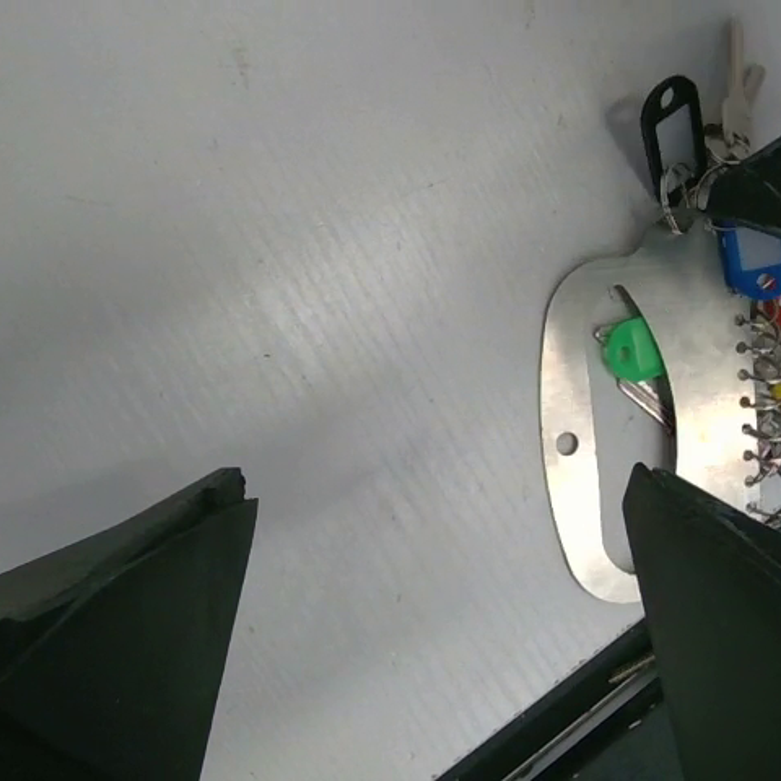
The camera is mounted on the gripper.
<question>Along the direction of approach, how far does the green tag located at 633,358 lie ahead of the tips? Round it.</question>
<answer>9 cm</answer>
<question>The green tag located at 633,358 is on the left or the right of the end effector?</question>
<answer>right</answer>
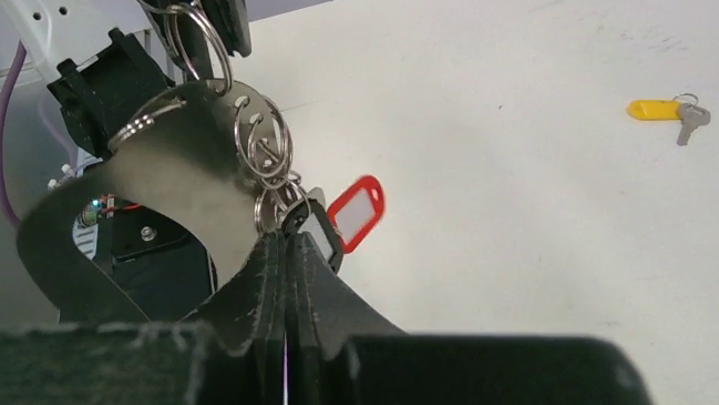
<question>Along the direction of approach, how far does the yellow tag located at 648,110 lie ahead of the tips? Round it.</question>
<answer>25 cm</answer>
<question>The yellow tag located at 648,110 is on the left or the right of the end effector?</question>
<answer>right</answer>
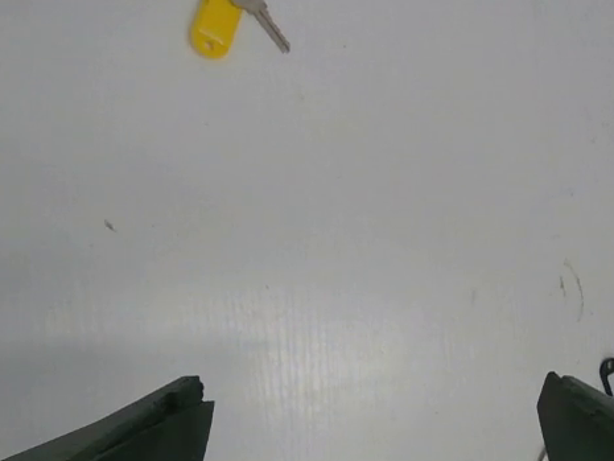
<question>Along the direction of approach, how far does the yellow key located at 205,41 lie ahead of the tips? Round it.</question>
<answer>25 cm</answer>
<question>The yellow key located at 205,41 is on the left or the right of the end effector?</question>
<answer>left</answer>
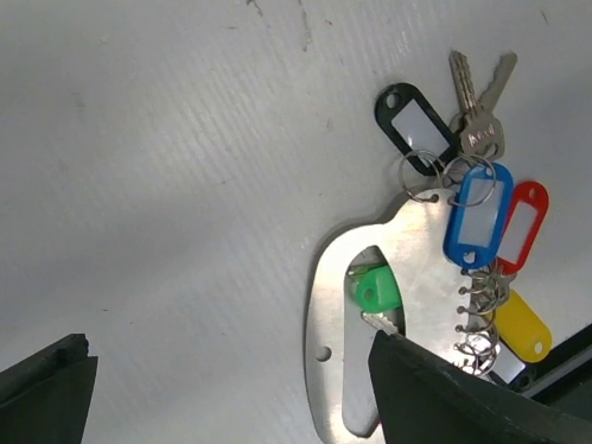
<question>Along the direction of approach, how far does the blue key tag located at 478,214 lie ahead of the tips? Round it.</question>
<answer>9 cm</answer>
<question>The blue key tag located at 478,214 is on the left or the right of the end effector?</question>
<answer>right</answer>
